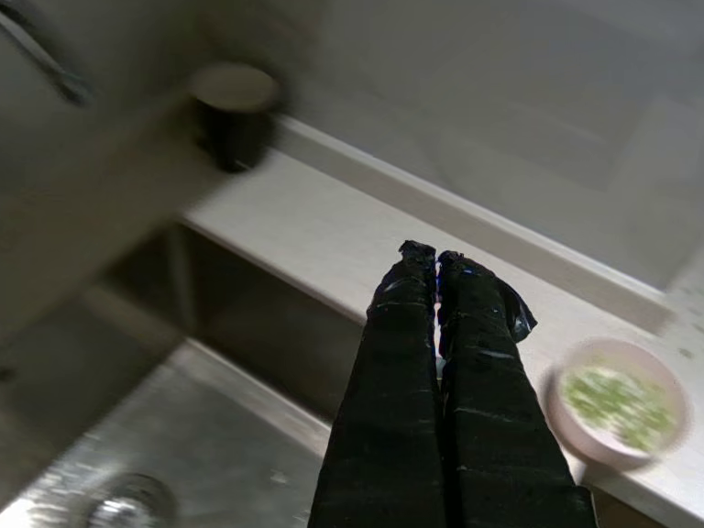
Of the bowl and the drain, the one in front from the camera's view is the bowl.
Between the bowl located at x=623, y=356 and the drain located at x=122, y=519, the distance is fifty-five centimetres.
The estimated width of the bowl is eleven centimetres.
